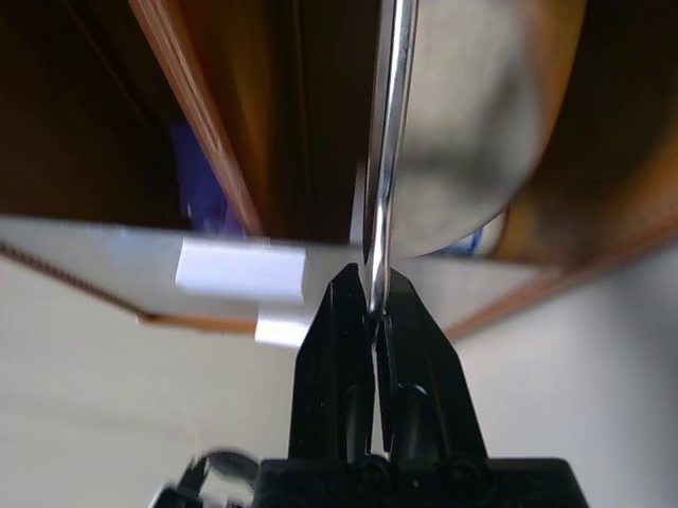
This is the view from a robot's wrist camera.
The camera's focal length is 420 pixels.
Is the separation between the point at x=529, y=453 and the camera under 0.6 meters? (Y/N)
Y.
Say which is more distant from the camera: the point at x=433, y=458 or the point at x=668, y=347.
The point at x=668, y=347.
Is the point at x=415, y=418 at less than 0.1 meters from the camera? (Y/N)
Y.
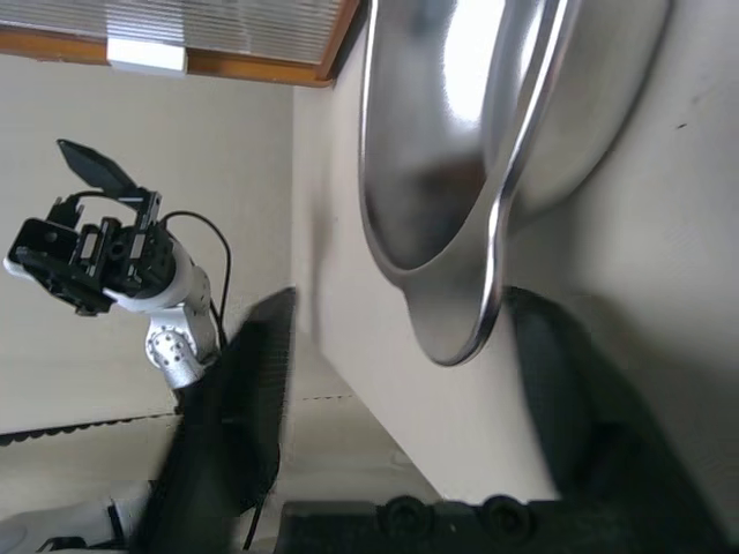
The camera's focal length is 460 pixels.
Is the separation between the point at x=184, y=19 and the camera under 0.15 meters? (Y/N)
N.
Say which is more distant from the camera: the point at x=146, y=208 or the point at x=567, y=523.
The point at x=146, y=208.
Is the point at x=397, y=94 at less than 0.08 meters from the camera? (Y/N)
N.
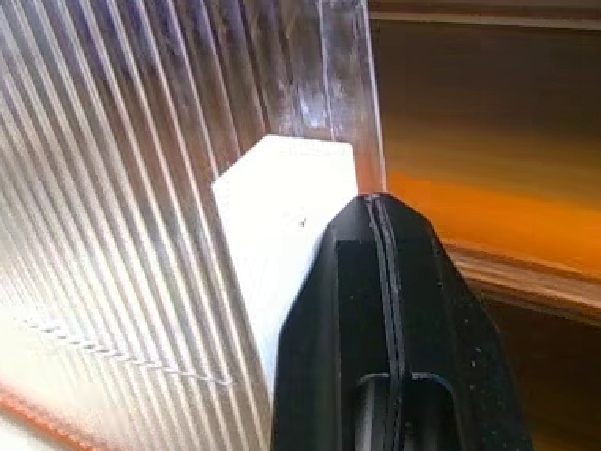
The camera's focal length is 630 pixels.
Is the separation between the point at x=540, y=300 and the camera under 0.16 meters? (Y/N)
N.
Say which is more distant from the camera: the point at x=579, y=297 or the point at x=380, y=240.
The point at x=579, y=297.
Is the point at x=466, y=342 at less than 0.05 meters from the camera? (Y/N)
N.
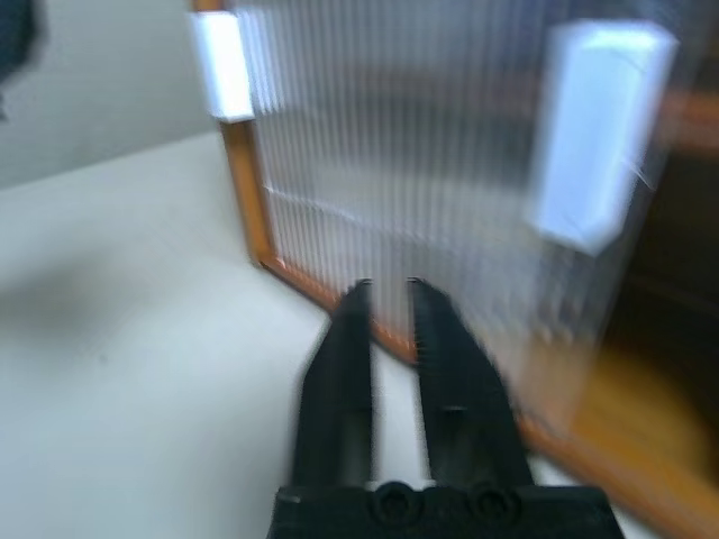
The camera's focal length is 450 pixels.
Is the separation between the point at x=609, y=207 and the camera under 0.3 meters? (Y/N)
Y.
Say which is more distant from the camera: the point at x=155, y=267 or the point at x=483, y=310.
The point at x=155, y=267.
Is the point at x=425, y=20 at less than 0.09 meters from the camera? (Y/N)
N.
